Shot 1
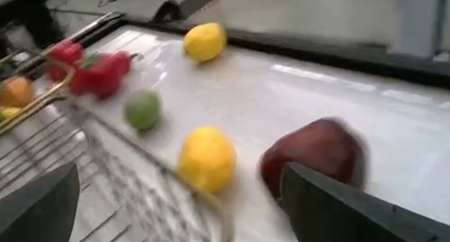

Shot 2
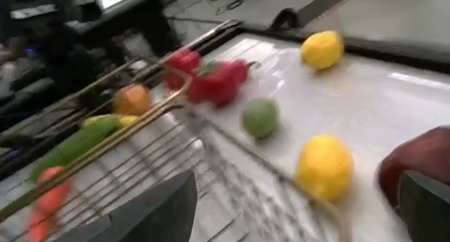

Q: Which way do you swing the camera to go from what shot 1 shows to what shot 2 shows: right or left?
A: left
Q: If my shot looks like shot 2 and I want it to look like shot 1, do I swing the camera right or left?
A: right
